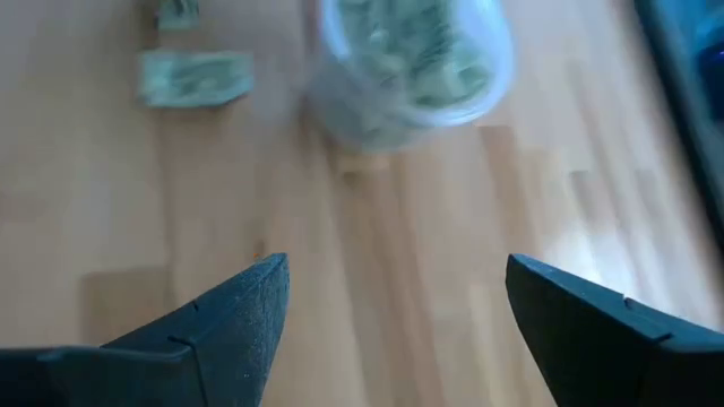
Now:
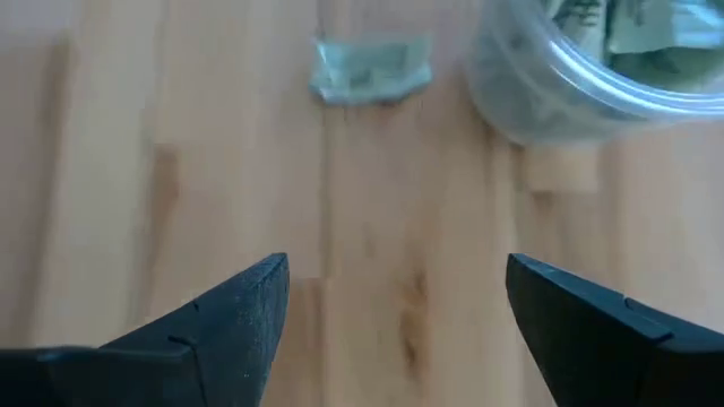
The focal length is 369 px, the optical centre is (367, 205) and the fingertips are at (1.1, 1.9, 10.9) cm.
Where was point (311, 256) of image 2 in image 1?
[156, 246]
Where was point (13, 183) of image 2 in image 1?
out of view
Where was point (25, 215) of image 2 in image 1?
out of view
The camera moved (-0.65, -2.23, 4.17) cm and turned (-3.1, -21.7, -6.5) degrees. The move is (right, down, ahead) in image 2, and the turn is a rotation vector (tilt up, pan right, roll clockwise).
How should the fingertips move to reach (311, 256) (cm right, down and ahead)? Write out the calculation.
In image 1: (156, 246)
Lens distortion: small
Without the rotation = (156, 246) rotated by (3.1, 21.7, 6.5) degrees = (313, 208)
Disparity in y = 208 − 256 = -48 px
Pixels from centre = 208 − 205 = 3 px
Depth = (focal length × move down − pixels from centre × move ahead) / disparity = (369 × (-2.23) − 3 × 4.17) / (-48) = (-822.87 − 12.51) / (-48) = -835.38 / (-48) = 17.4 cm
Right of the camera = (x − centre x) × depth / focal length = (311 − 367) × 17.4 / 369 = -2.6 cm
Down from the camera = (y − centre y) × depth / focal length = (256 − 205) × 17.4 / 369 = 2.4 cm
Offset = (right, down, depth) − fingertips = (-2.6, 2.4, 17.4) − (1.1, 1.9, 10.9) = (-3.7, 0.5, 6.5) cm
Between the fingers? no
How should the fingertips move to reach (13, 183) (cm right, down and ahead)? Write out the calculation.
In image 1: out of view, so can't triangulate
Estimated depth ≈ 17.3 cm
Right of the camera ≈ -16.9 cm
Down from the camera ≈ -1.0 cm
Offset = (right, down, depth) − fingertips = (-16.9, -1.0, 17.3) − (1.1, 1.9, 10.9) = (-18.0, -2.9, 6.4) cm
Between the fingers? no
